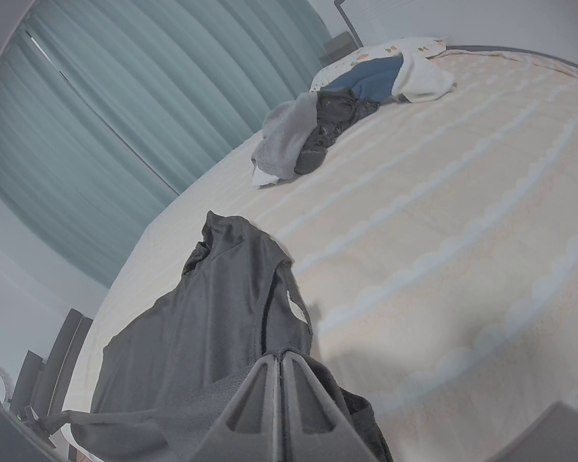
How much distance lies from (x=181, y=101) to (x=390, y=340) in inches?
68.05

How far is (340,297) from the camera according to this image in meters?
0.170

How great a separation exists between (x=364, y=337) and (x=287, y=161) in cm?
30.3

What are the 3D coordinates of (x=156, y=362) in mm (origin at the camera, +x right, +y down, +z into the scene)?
(-204, 199, 230)

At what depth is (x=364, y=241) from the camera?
0.651 ft

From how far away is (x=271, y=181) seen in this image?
398 millimetres

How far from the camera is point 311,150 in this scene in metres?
0.364

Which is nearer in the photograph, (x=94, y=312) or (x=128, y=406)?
(x=128, y=406)

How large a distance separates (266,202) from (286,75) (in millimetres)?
1433

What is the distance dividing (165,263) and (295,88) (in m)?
1.499

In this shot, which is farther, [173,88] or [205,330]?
[173,88]

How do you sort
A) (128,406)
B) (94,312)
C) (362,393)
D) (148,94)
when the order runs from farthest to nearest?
(94,312) → (148,94) → (128,406) → (362,393)

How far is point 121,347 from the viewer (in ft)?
1.066

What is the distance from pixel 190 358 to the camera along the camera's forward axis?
202mm

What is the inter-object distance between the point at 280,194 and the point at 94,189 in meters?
2.036

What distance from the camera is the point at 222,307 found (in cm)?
23.0

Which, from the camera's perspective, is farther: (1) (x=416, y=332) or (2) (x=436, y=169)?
(2) (x=436, y=169)

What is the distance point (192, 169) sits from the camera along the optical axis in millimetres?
1481

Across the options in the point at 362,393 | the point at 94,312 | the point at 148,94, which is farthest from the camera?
the point at 94,312

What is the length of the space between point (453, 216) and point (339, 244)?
11.7cm

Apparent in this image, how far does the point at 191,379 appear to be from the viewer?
176 mm

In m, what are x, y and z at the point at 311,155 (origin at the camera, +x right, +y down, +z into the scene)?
(0.042, -0.138, 0.361)

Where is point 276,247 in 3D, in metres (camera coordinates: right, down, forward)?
(-0.016, 0.020, 0.251)
